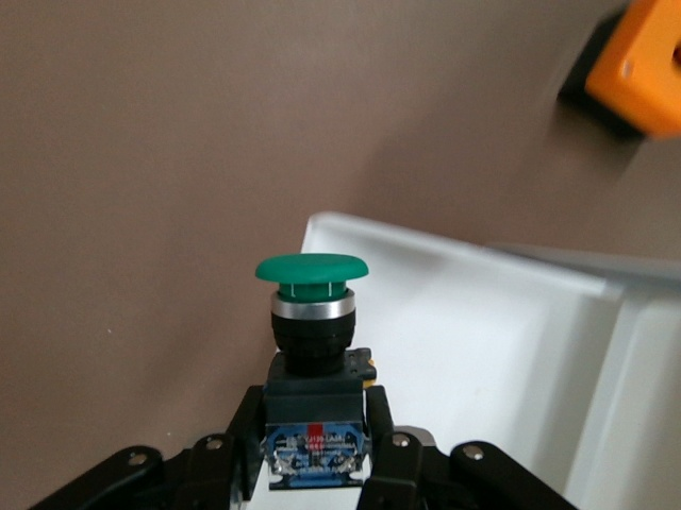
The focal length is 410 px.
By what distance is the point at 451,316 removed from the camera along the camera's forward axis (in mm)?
325

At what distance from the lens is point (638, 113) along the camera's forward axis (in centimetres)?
29.3

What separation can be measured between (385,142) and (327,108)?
51mm

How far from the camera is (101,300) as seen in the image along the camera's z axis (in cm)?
30.3

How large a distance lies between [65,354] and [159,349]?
0.220ft

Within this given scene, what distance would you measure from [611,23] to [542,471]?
0.364 m

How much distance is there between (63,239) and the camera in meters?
0.294

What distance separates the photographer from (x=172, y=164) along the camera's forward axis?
0.298 m

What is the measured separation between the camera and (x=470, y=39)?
31.5 cm

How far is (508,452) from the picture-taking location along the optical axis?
34.1 centimetres

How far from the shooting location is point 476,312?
327 millimetres

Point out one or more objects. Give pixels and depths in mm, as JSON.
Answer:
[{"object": "green button", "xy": [311, 292], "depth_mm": 133}]

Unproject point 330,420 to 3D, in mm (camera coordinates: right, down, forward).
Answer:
(-4, 53, 133)

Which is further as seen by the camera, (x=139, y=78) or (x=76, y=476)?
(x=76, y=476)

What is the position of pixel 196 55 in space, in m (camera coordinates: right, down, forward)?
(-0.104, -0.143, 0.290)

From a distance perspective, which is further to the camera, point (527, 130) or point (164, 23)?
point (527, 130)

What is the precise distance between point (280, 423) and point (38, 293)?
26.0cm
